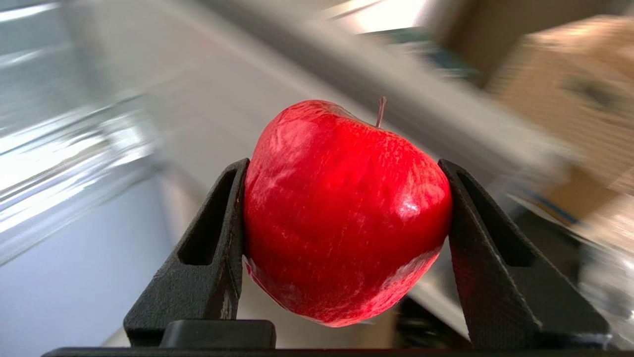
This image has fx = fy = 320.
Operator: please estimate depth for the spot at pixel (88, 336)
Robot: 90.4 cm
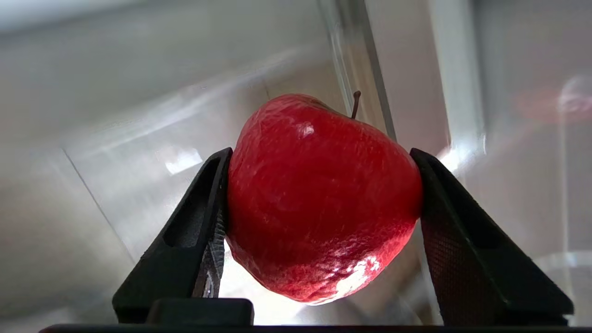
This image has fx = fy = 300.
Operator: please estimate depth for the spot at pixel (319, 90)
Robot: 110.8 cm
